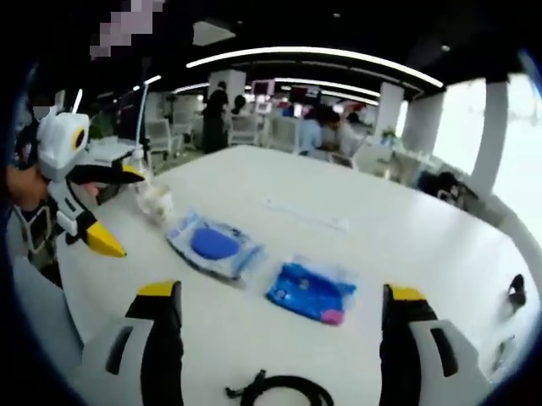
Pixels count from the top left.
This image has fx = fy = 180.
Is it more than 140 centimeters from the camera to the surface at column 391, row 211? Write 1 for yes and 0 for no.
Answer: 0
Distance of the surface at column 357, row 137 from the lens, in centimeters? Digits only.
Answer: 201.1
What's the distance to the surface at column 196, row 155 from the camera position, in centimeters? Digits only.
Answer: 303.1
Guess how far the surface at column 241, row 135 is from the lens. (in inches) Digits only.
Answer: 107.7
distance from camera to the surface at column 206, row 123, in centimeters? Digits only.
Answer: 292.5
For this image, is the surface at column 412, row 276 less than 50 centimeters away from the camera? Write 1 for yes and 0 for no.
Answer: 1
